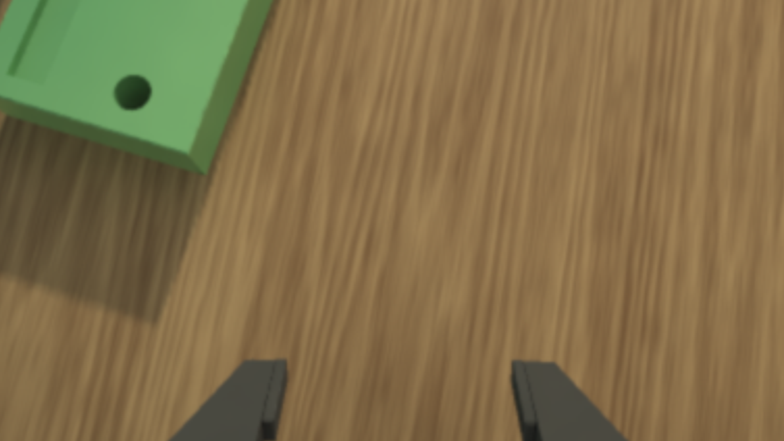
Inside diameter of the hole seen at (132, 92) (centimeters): 1.0
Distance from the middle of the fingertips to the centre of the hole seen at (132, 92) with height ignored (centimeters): 9.8
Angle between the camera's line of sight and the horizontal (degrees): 77
